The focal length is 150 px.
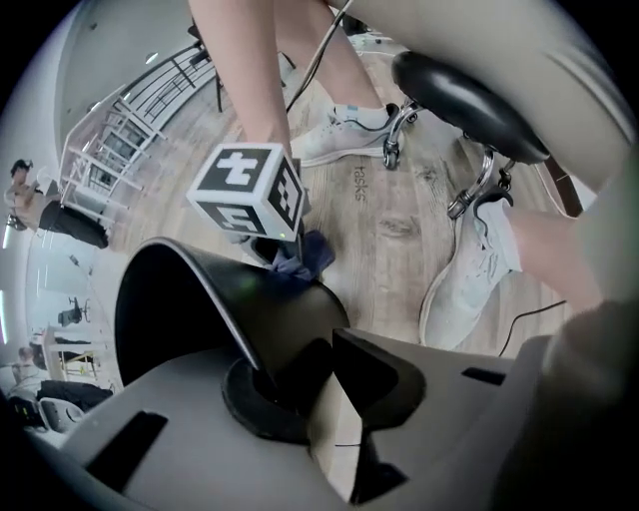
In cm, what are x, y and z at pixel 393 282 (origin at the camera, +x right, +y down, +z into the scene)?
(13.7, 5.4, 26.4)

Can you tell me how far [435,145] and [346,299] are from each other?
48.4 centimetres

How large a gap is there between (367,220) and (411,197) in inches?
4.63

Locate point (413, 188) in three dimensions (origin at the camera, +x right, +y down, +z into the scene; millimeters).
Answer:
(212, -151, 296)

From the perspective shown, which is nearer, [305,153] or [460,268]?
[460,268]

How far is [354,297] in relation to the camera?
10.76 inches

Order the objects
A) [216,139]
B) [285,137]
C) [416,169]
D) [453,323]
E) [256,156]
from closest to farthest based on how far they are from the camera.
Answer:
1. [256,156]
2. [285,137]
3. [453,323]
4. [416,169]
5. [216,139]

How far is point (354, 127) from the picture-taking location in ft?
0.85

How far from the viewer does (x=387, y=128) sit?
24.8cm

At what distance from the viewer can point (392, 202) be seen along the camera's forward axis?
0.981ft

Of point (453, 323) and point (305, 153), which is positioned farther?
point (305, 153)

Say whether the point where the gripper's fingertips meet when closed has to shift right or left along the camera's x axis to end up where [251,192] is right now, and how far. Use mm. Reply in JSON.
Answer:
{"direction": "left", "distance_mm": 57}

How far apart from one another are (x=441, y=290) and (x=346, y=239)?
19.9 cm

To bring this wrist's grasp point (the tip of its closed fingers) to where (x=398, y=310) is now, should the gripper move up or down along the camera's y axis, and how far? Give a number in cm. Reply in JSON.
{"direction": "down", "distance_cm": 5.1}

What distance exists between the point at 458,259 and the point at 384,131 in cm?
29.3

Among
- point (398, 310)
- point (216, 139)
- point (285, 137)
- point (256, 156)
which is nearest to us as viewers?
point (256, 156)

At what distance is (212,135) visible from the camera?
1.900 feet

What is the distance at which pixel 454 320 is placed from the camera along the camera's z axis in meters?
0.18

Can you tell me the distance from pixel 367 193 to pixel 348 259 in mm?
158

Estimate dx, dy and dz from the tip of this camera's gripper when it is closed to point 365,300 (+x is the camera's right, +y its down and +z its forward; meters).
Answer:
(0.076, 0.034, 0.158)

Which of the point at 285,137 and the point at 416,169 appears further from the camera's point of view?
the point at 416,169

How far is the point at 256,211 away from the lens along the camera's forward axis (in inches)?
4.14

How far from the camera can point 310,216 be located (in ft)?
1.09

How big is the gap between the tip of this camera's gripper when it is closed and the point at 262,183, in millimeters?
117

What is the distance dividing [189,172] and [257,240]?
0.72 meters

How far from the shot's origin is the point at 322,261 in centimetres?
27.4

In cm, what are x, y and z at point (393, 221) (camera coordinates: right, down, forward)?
(15.1, -6.9, 28.9)
